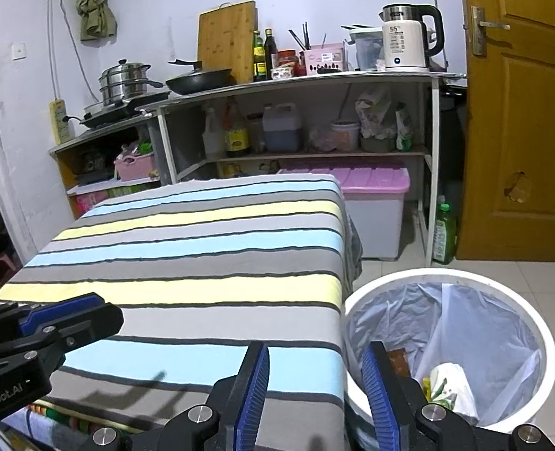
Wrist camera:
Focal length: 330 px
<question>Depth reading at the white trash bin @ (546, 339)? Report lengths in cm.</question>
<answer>The camera is separated from the white trash bin @ (546, 339) by 23.2 centimetres.</answer>
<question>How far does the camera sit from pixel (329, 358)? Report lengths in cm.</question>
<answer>Judging by eye, pixel (329, 358) is 23.3 centimetres from the camera.</answer>
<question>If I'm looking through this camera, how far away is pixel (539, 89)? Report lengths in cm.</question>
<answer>The camera's distance to pixel (539, 89) comes out to 79.4 centimetres.</answer>
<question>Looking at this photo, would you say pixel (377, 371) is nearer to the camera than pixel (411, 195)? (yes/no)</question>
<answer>yes</answer>
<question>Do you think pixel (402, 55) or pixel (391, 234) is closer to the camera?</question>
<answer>Depth-wise, of pixel (402, 55) and pixel (391, 234), the nearer is pixel (402, 55).</answer>
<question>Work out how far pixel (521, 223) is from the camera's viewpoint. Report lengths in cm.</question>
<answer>Seen from the camera, pixel (521, 223) lies at a depth of 101.6 centimetres.</answer>
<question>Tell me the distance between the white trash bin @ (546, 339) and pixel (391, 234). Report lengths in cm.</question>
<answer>A straight line from the white trash bin @ (546, 339) to pixel (391, 234) would be 96.0 centimetres long.</answer>
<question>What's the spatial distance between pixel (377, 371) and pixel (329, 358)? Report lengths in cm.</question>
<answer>The straight-line distance between pixel (377, 371) and pixel (329, 358) is 15.1 centimetres.</answer>
